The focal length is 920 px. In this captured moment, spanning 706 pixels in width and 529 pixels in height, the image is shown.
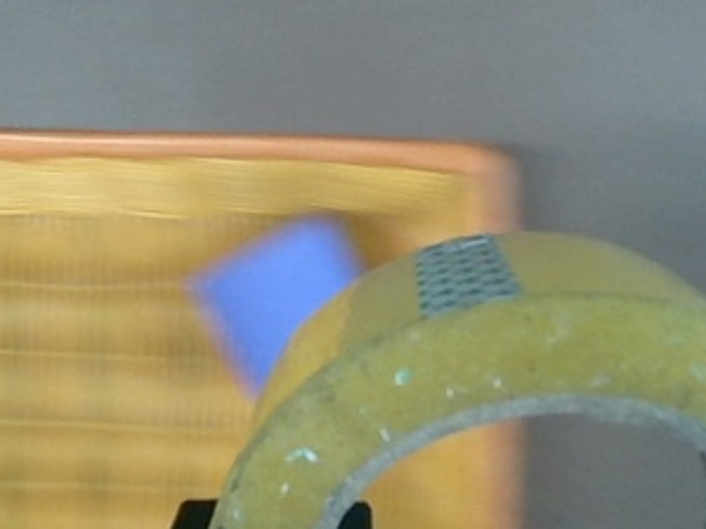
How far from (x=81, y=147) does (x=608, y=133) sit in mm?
242

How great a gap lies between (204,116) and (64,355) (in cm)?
13.5

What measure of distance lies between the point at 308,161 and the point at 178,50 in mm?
103

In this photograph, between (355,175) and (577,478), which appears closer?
(355,175)

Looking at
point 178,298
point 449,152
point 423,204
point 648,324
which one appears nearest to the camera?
point 648,324

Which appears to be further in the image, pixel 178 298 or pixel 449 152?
pixel 178 298

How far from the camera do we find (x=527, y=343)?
130mm

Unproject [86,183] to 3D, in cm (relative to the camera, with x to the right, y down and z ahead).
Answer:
(-11.8, -3.6, 40.0)

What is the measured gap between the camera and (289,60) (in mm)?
431

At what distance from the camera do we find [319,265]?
0.371 meters

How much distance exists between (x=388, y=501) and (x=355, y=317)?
1.061 ft

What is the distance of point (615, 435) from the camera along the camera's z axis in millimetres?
457

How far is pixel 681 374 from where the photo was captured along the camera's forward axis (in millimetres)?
129

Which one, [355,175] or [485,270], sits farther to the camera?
[355,175]

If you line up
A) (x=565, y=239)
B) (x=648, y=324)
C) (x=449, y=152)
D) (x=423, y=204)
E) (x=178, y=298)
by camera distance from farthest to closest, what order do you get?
(x=178, y=298), (x=423, y=204), (x=449, y=152), (x=565, y=239), (x=648, y=324)

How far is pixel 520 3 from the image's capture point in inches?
16.90

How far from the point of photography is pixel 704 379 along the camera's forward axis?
129 mm

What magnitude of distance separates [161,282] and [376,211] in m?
0.111

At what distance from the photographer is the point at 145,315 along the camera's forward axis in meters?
0.443

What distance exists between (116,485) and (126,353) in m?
0.067

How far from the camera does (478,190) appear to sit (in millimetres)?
376

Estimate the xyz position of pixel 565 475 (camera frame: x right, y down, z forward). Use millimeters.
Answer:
(105, 105, 459)

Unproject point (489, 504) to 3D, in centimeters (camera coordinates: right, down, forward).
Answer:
(5.7, 10.0, 38.7)
